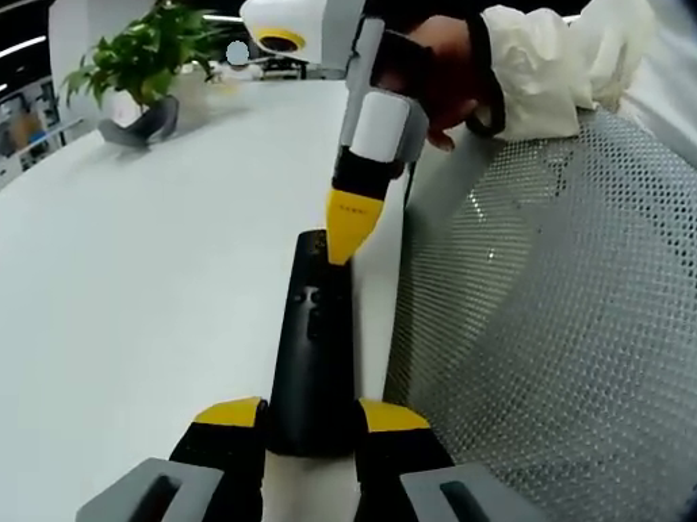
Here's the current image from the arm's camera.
[request] Is `depth(the dark remote control) - depth(the leafy plant)` negative or positive?
(A) positive
(B) negative
[reply] (B)
[request] Suppose the leafy plant moved straight down the image without any sideways drift. Would it end up in the left half of the frame?
(A) yes
(B) no
[reply] (A)
[request] Under the rule 'ignore the leafy plant unless it is the nearer of it and the dark remote control to the lens', is the leafy plant ignored?
(A) no
(B) yes
[reply] (B)
[request] Would nudging the camera rightward bring the leafy plant closer to the middle of the view?
(A) no
(B) yes
[reply] (A)
[request] With y pointing up, when moving the mouse from the leafy plant to the dark remote control, is the vertical offset negative or positive?
(A) positive
(B) negative
[reply] (B)
